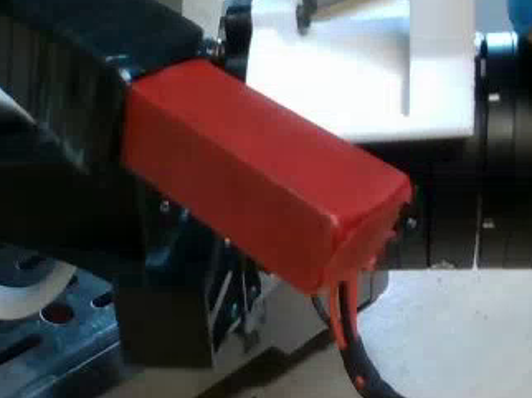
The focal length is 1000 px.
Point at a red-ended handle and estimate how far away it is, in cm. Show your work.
Position in the image: (304, 200)
Edges: (127, 103), (380, 248)
Size in the image = √((380 − 127)² + (248 − 103)²) = 292 px
Physical size ≈ 4.8 cm
Depth = focal length × physical size / size in the image = 1000 × 4.8 / 292 = 16.4 cm
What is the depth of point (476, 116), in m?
0.237
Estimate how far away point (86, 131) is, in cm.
17.5
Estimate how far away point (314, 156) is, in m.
0.158
